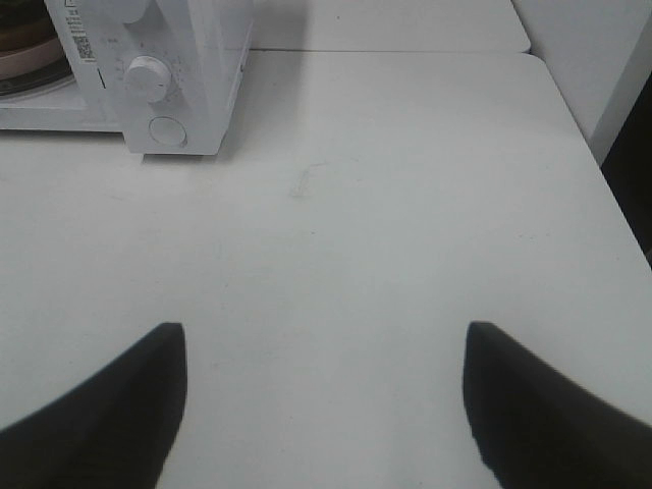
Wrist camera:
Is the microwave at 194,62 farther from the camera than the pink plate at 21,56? No
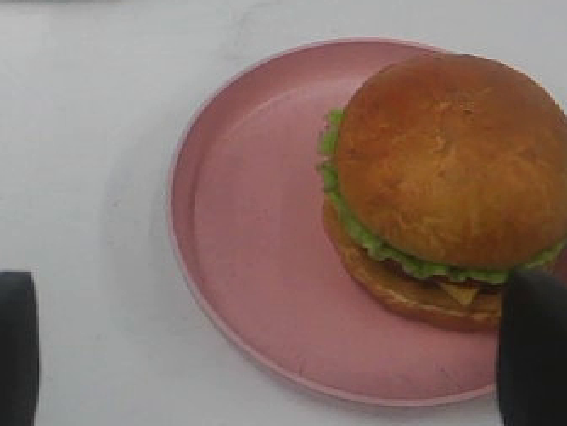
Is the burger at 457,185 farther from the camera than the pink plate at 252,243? No
